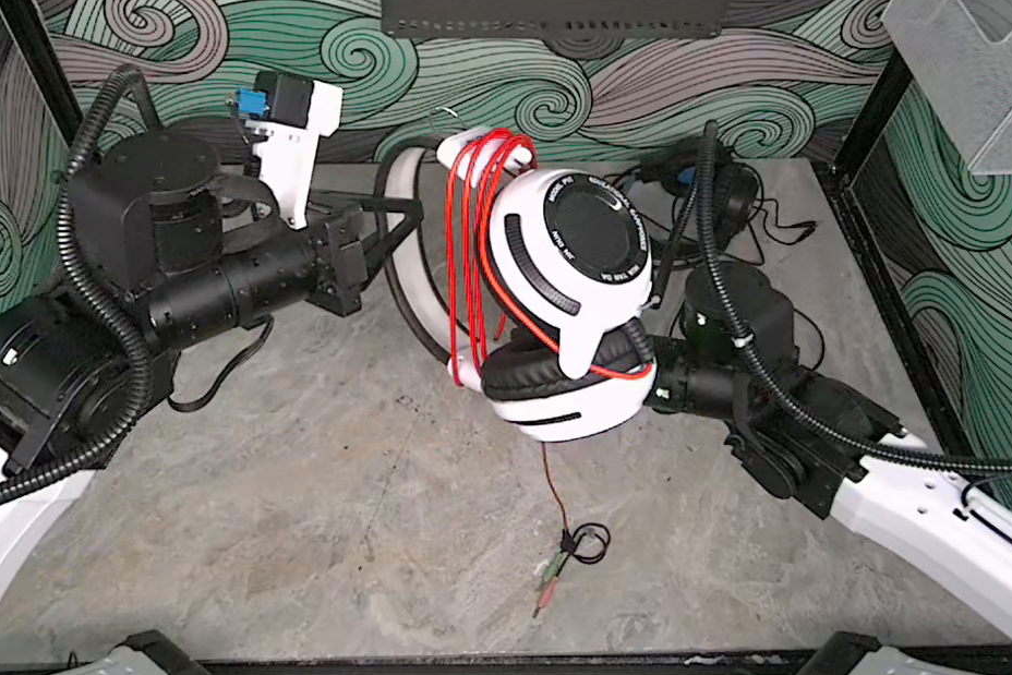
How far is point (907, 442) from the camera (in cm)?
51.4
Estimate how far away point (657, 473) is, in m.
0.923
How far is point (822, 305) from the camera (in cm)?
109.0
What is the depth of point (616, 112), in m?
1.223
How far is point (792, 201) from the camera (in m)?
1.223
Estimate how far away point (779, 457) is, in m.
0.531
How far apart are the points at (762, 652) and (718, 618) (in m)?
0.053
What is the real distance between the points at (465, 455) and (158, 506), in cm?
35.4
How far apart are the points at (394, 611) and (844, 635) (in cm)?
42.2
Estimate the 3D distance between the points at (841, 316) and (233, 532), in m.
0.824
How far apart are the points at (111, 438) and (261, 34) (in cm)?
84.4
